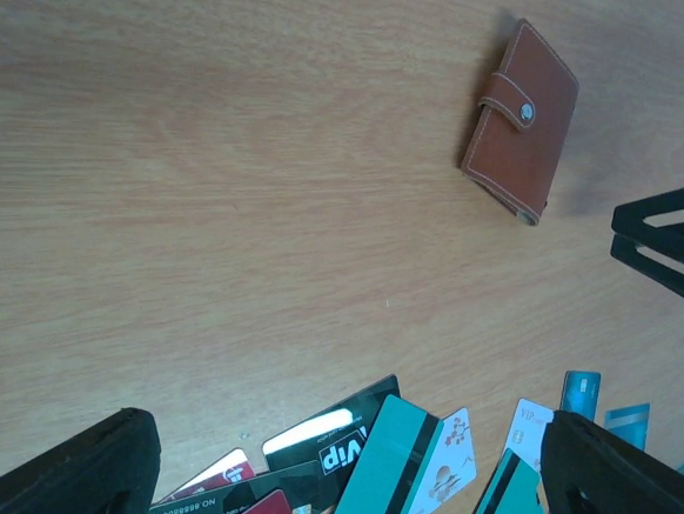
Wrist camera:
Operator: Scanning the photo from its right edge to its left, does the centre come before or after the brown card holder seen at x=529, y=99? Format: JSON
Robot: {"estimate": "after"}
Operator: Is the pixel column number of the brown card holder seen at x=529, y=99 higher than that of the image's centre column? Format: JSON
Robot: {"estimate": "yes"}
